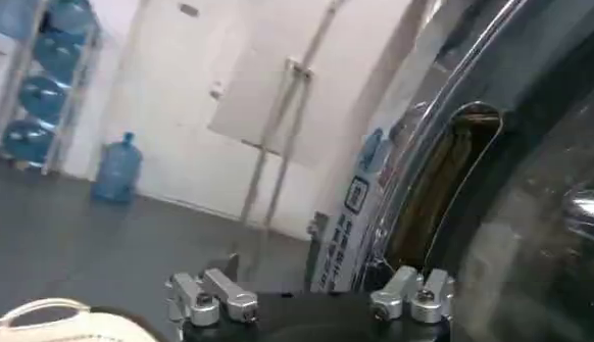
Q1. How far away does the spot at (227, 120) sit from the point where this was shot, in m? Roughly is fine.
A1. 1.3 meters.

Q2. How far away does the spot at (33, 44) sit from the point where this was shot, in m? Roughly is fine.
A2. 2.5 meters.

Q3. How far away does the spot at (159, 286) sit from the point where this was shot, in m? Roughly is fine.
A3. 1.3 meters.

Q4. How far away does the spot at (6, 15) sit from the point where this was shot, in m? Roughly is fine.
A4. 2.3 meters.

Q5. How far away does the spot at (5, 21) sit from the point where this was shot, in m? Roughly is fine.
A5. 2.3 meters.

